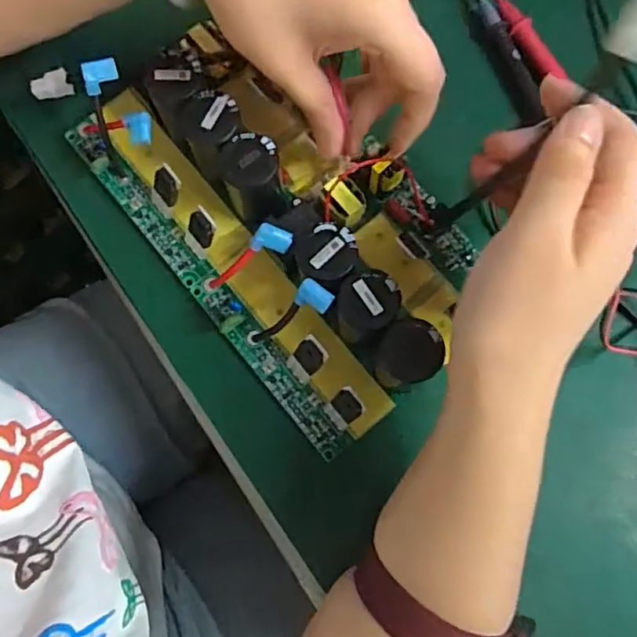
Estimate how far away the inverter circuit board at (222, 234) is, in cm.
30.8
